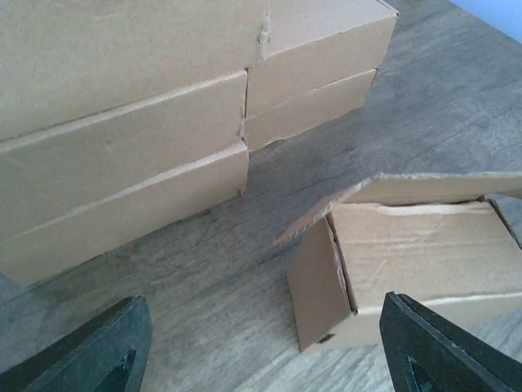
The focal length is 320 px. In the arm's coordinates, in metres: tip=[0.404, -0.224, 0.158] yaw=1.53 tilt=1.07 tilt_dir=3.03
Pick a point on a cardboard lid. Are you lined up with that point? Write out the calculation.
Cardboard lid: at (388, 189)
Going straight down, the gripper lands at: (239, 378)
Error right in the image ≈ 0.057 m
Error up in the image ≈ 0.058 m
Image right, in the arm's axes = (cos(yaw), sin(yaw)) = (cos(1.53), sin(1.53)) = (0.041, 0.999)
Image up, in the arm's axes = (-sin(yaw), cos(yaw)) = (-0.999, 0.041)
Move = error right · image right + error up · image up = 0.057 · (0.041, 0.999) + 0.058 · (-0.999, 0.041) = (-0.056, 0.059) m
Target = tip + move = (0.404, -0.224) + (-0.056, 0.059) = (0.348, -0.165) m
Distance to move = √((-0.056)² + 0.059²) = 0.081 m
Lined up (within 0.02 m)? 0.081 ≥ 0.02, so no
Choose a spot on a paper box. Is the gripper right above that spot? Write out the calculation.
Paper box: at (320, 42)
Going straight down, the gripper lands at: (239, 378)
Error right in the image ≈ 0.053 m
Error up in the image ≈ 0.233 m
Image right, in the arm's axes = (cos(yaw), sin(yaw)) = (cos(1.53), sin(1.53)) = (0.041, 0.999)
Image up, in the arm's axes = (-sin(yaw), cos(yaw)) = (-0.999, 0.041)
Move = error right · image right + error up · image up = 0.053 · (0.041, 0.999) + 0.233 · (-0.999, 0.041) = (-0.231, 0.062) m
Target = tip + move = (0.404, -0.224) + (-0.231, 0.062) = (0.173, -0.162) m
Distance to move = √((-0.231)² + 0.062²) = 0.239 m
Lined up (within 0.02 m)? 0.239 ≥ 0.02, so no
